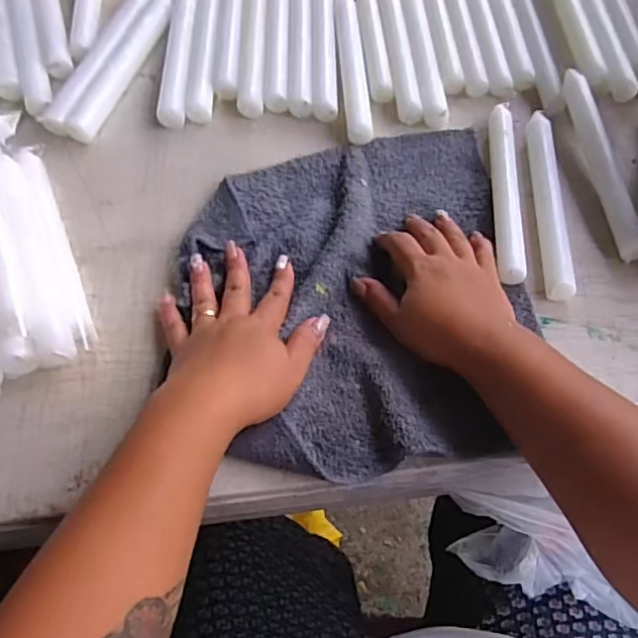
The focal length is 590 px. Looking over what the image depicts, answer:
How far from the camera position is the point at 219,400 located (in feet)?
1.202

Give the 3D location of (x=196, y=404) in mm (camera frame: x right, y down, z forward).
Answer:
(-69, 53, 360)

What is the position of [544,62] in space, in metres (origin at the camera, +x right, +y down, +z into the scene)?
(0.218, -0.240, 0.577)

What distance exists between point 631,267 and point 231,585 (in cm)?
42.9

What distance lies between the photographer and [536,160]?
51.3 centimetres

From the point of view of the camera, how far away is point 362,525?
1.084 meters

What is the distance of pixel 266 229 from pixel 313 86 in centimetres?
16.7

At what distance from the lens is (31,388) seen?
44.6 centimetres

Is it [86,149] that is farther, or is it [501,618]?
[86,149]

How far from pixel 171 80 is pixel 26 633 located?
474 millimetres

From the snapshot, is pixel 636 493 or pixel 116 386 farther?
pixel 116 386

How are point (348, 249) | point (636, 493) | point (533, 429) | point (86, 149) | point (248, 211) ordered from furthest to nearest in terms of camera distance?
point (86, 149), point (248, 211), point (348, 249), point (533, 429), point (636, 493)

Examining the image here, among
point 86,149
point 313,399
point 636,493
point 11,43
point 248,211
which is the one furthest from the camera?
point 11,43

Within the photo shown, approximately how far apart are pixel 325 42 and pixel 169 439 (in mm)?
444

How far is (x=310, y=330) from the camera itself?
0.431 metres

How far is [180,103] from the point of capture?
589mm

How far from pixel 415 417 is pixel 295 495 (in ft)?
0.314

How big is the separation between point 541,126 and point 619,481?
355mm

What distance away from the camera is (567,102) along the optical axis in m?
0.542

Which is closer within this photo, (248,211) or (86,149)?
(248,211)

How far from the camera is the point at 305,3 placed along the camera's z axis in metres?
0.661

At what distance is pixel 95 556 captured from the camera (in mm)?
311

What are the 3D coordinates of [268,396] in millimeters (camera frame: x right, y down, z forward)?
(-30, 52, 388)
